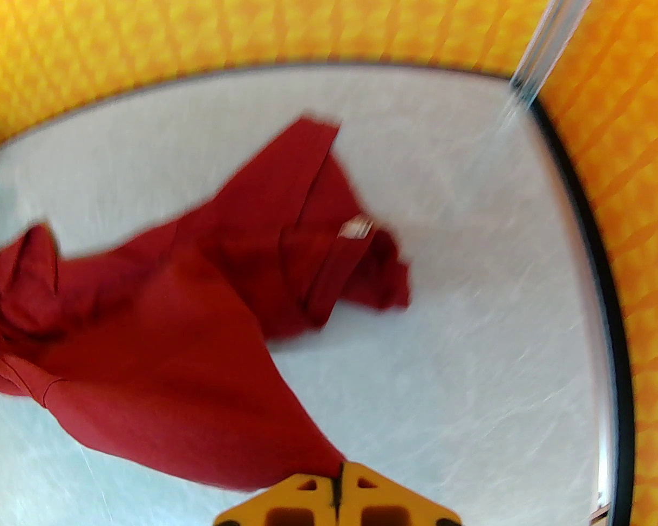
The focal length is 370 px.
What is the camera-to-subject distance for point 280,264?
322mm

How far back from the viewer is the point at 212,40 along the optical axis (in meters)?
0.40

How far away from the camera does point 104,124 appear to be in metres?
0.42

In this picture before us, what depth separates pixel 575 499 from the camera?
249 mm

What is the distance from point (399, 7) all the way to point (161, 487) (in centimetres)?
60.6

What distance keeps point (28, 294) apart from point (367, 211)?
15.62 inches

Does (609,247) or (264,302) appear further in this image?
(609,247)

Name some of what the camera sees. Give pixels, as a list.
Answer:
- cloth [184,325]

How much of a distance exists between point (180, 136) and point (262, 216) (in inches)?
6.81

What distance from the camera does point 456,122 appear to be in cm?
43.3

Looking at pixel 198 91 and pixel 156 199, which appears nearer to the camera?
pixel 156 199

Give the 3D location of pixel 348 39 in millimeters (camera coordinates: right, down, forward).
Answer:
(27, -310, 427)

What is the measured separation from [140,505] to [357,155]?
436mm

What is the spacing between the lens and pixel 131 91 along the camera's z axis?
446 millimetres

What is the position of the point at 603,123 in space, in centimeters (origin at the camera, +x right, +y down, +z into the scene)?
(36.7, -19.6, 34.6)

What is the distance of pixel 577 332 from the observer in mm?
330

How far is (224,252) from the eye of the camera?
1.058 ft
